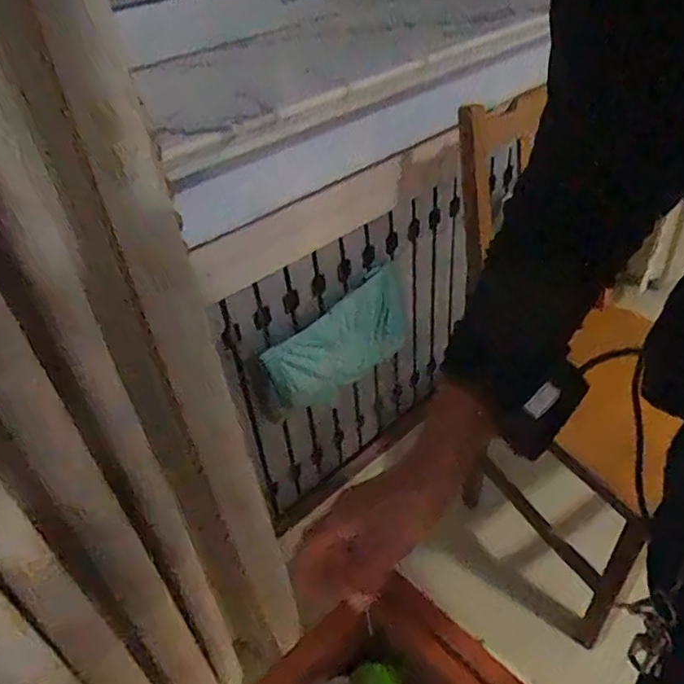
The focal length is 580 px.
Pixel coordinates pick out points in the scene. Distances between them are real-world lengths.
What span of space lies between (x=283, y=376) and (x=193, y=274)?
0.888ft

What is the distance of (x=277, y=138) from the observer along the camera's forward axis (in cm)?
74.8

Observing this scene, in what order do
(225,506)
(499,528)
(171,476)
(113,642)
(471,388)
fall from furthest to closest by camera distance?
(499,528), (225,506), (171,476), (113,642), (471,388)

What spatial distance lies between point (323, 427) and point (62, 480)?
1.971 ft

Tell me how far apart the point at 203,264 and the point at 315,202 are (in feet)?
0.696

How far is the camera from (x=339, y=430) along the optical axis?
3.943ft

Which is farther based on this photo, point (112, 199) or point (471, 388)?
point (112, 199)

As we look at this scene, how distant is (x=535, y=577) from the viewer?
1160 millimetres

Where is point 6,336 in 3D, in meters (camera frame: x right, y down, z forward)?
(-0.287, -0.004, 0.499)

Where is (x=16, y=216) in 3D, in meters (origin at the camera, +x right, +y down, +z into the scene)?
(-0.275, -0.106, 0.493)

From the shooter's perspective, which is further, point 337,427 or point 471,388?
point 337,427

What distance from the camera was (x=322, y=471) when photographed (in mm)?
1230

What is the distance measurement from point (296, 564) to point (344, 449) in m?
0.256

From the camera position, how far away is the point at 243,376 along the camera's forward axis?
0.945 meters

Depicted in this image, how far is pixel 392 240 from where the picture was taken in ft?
3.490

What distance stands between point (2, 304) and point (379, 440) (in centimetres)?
92.3

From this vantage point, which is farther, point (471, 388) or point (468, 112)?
point (468, 112)

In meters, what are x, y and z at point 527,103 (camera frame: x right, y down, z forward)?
(0.268, -0.346, 0.845)

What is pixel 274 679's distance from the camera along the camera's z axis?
1.412 ft

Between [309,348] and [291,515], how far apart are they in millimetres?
407

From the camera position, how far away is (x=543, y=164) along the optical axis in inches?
16.06

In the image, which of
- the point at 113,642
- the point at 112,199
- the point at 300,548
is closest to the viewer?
the point at 112,199

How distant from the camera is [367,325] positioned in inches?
42.64
